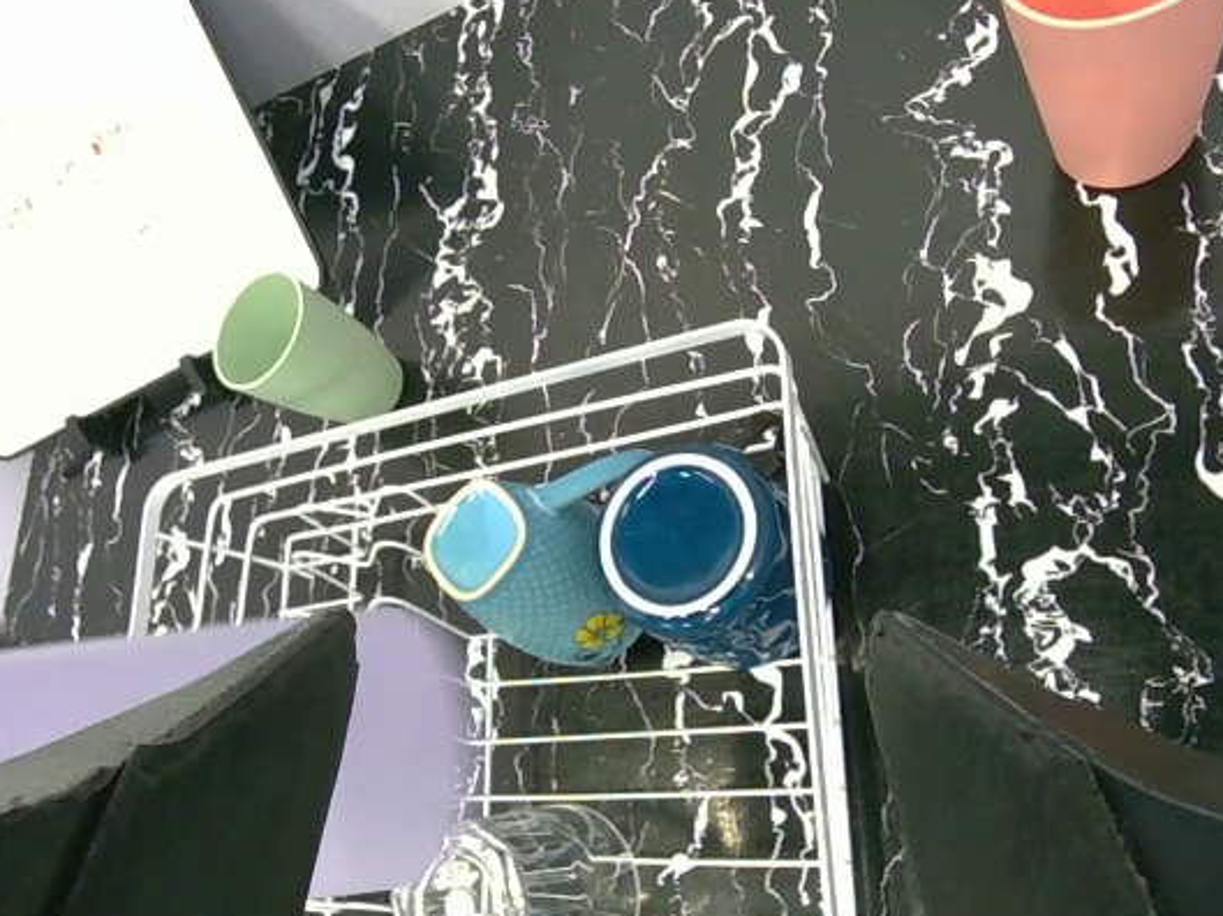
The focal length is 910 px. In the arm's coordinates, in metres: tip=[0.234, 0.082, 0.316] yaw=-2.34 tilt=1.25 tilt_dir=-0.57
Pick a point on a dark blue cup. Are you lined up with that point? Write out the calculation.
Dark blue cup: pixel (694, 528)
Going straight down, the gripper lands at: (951, 748)
Error right in the picture ≈ -0.074 m
Error up in the picture ≈ 0.086 m
Picture right, in the arm's axes = (cos(yaw), sin(yaw)) = (cos(-2.34), sin(-2.34)) = (-0.696, -0.718)
Picture up, in the arm's axes = (-sin(yaw), cos(yaw)) = (0.718, -0.696)
Move = error right * picture right + error up * picture up = -0.074 * (-0.696, -0.718) + 0.086 * (0.718, -0.696) = (0.113, -0.007) m
Target = tip + move = (0.234, 0.082) + (0.113, -0.007) = (0.347, 0.075) m
Distance to move = sqrt(0.113^2 + (-0.007)^2) = 0.113 m
Lined up (within 0.02 m)? 0.113 >= 0.02, so no
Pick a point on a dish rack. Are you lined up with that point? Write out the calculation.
Dish rack: pixel (710, 762)
Going straight down, the gripper lands at: (951, 748)
Error right in the picture ≈ -0.115 m
Error up in the picture ≈ -0.002 m
Picture right, in the arm's axes = (cos(yaw), sin(yaw)) = (cos(-2.34), sin(-2.34)) = (-0.696, -0.718)
Picture up, in the arm's axes = (-sin(yaw), cos(yaw)) = (0.718, -0.696)
Move = error right * picture right + error up * picture up = -0.115 * (-0.696, -0.718) + (-0.002) * (0.718, -0.696) = (0.079, 0.084) m
Target = tip + move = (0.234, 0.082) + (0.079, 0.084) = (0.313, 0.166) m
Distance to move = sqrt(0.079^2 + 0.084^2) = 0.115 m
Lined up (within 0.02 m)? 0.115 >= 0.02, so no
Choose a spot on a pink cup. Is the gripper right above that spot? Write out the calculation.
Pink cup: pixel (1117, 31)
Going straight down, the gripper lands at: (951, 748)
Error right in the picture ≈ 0.108 m
Error up in the picture ≈ 0.236 m
Picture right, in the arm's axes = (cos(yaw), sin(yaw)) = (cos(-2.34), sin(-2.34)) = (-0.696, -0.718)
Picture up, in the arm's axes = (-sin(yaw), cos(yaw)) = (0.718, -0.696)
Move = error right * picture right + error up * picture up = 0.108 * (-0.696, -0.718) + 0.236 * (0.718, -0.696) = (0.094, -0.242) m
Target = tip + move = (0.234, 0.082) + (0.094, -0.242) = (0.328, -0.160) m
Distance to move = sqrt(0.094^2 + (-0.242)^2) = 0.260 m
Lined up (within 0.02 m)? 0.260 >= 0.02, so no
